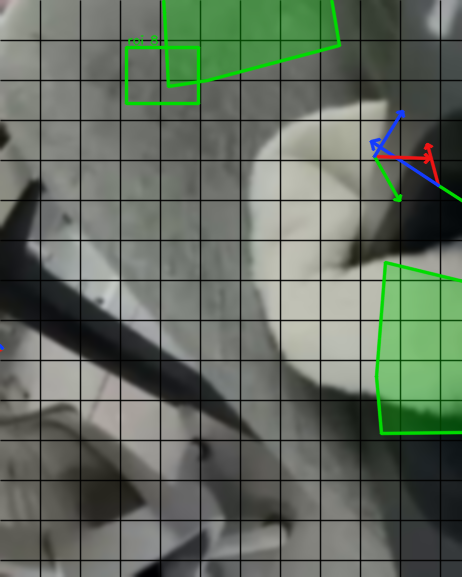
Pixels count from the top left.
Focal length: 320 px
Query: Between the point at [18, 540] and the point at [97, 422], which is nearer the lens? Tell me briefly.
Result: The point at [18, 540] sits closer.
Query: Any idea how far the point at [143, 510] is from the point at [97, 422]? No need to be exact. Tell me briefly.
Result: Estimated: 952 millimetres.
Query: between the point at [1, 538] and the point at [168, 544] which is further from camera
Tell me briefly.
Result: Farther: the point at [168, 544]
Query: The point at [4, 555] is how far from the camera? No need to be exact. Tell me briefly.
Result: It's 161 millimetres away.
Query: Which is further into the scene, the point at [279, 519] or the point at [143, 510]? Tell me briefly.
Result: The point at [279, 519].
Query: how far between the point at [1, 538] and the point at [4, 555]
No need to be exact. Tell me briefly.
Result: Looks like 17 millimetres.
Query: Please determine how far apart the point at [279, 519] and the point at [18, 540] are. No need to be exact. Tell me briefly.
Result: I get 605 millimetres.
